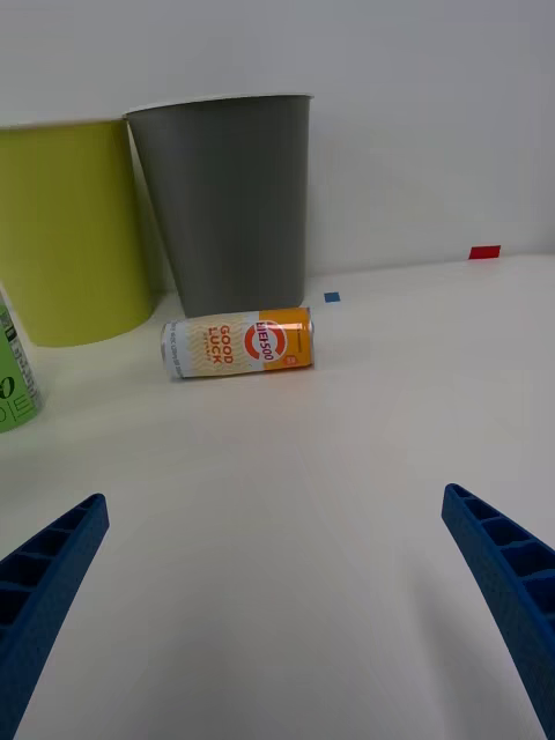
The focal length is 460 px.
> Not the pixel distance, the real one: how far is the green bin @ (68, 231) from the can @ (236, 342)? Roughly is fine.
It's about 9 in.
> Can you estimate how long the can is? Roughly is fine.
5 in or so.
> What would you say the width of the can is? Roughly is fine.
Close to 2 in.
> How far from the camera would you say the gray bin @ (224, 195) is? Roughly is fine.
About 18 in.
